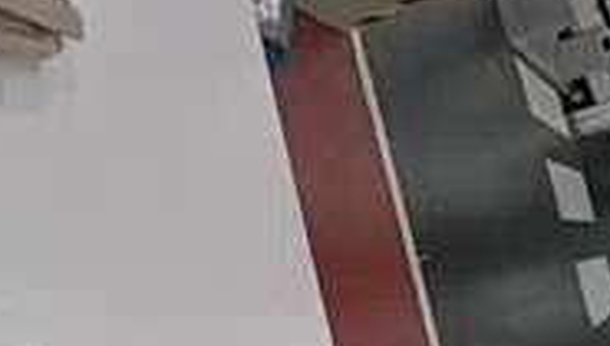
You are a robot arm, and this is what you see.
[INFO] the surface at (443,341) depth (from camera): 324cm.
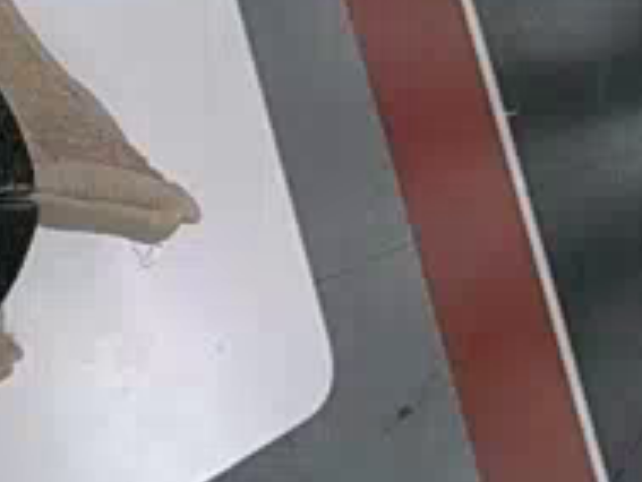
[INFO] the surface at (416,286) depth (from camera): 225cm.
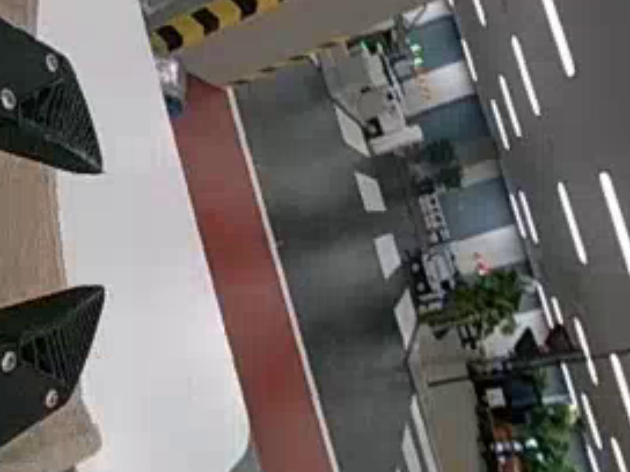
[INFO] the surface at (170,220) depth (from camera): 51cm.
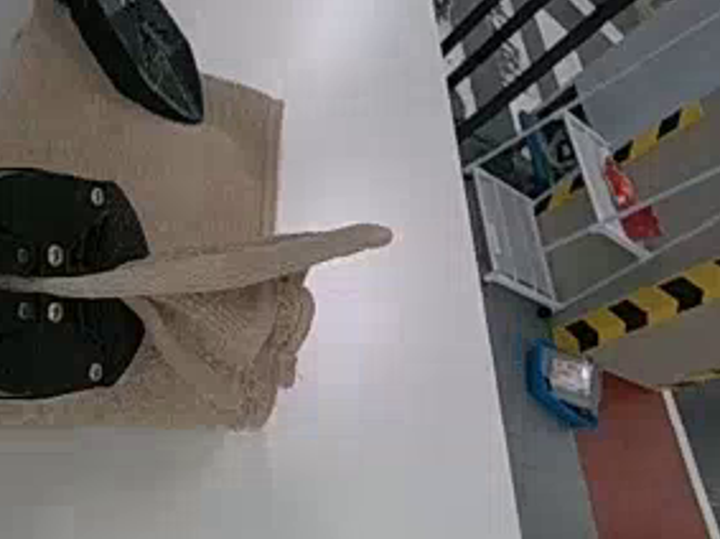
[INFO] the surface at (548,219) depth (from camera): 240cm.
